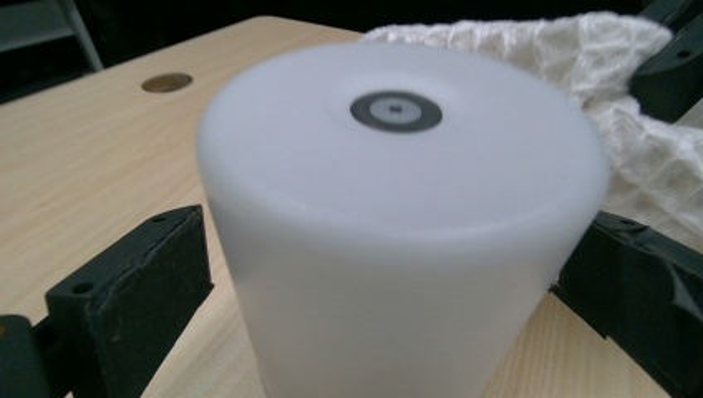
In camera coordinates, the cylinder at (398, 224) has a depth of 2.0 inches.
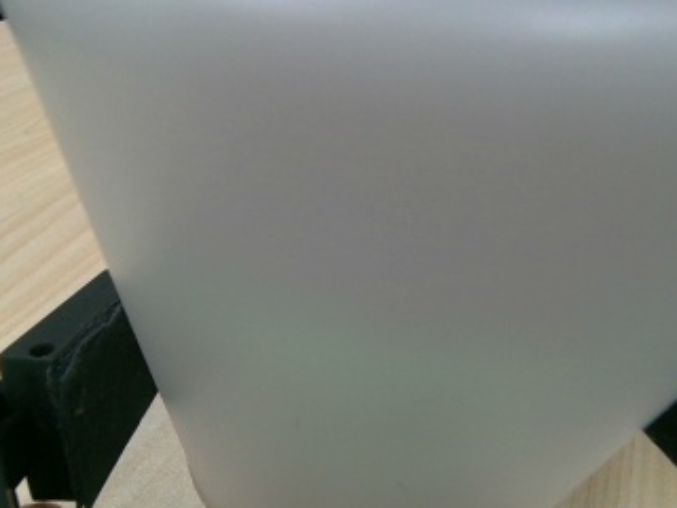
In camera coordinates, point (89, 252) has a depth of 6.9 inches.
